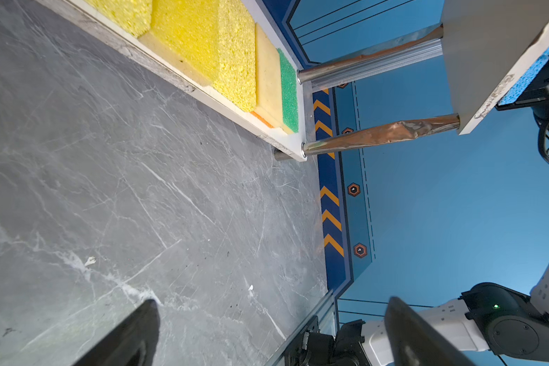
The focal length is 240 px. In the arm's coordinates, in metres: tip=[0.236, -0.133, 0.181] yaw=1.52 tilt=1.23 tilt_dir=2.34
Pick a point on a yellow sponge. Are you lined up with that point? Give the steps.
Yellow sponge: pixel (236, 79)
Where the gripper would land if it went straight down: (55, 289)
Offset right in the image ≈ 0.086 m
Offset up in the image ≈ 0.195 m
Image right, in the arm's axes = (cos(yaw), sin(yaw)) = (cos(1.52), sin(1.52)) = (0.051, 0.999)
Image up, in the arm's axes = (-sin(yaw), cos(yaw)) = (-0.999, 0.051)
Move = offset right × image right + offset up × image up = 0.086 × (0.051, 0.999) + 0.195 × (-0.999, 0.051) = (-0.190, 0.096) m
Target = tip + move = (0.236, -0.133) + (-0.190, 0.096) = (0.046, -0.037) m
Length of the move = √((-0.190)² + 0.096²) = 0.213 m
Lined up (within 0.02 m)? 0.213 ≥ 0.02, so no
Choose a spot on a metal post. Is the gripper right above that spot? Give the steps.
Metal post: pixel (404, 130)
Where the gripper would land if it went straight down: (55, 289)
Offset right in the image ≈ 0.344 m
Offset up in the image ≈ 0.214 m
Image right, in the arm's axes = (cos(yaw), sin(yaw)) = (cos(1.52), sin(1.52)) = (0.051, 0.999)
Image up, in the arm's axes = (-sin(yaw), cos(yaw)) = (-0.999, 0.051)
Move = offset right × image right + offset up × image up = 0.344 × (0.051, 0.999) + 0.214 × (-0.999, 0.051) = (-0.196, 0.355) m
Target = tip + move = (0.236, -0.133) + (-0.196, 0.355) = (0.040, 0.222) m
Length of the move = √((-0.196)² + 0.355²) = 0.406 m
Lined up (within 0.02 m)? 0.406 ≥ 0.02, so no
